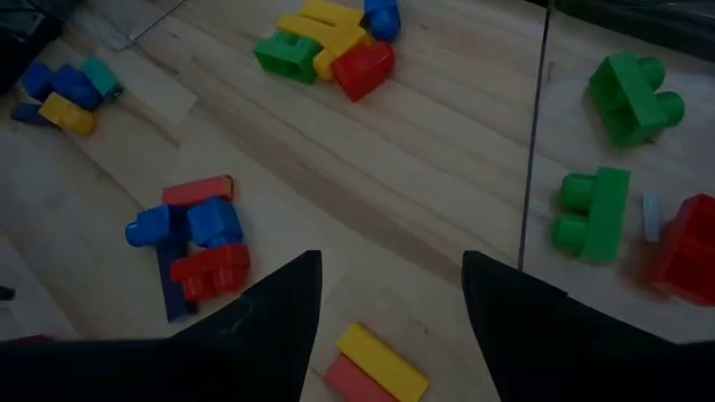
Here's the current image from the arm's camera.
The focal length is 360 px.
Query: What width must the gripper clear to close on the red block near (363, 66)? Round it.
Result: 6 centimetres
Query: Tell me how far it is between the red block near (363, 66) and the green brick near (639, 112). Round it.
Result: 22 centimetres
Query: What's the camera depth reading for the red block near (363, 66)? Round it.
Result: 34 centimetres
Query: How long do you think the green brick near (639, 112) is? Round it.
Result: 7 centimetres
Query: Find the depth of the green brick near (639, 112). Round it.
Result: 26 centimetres
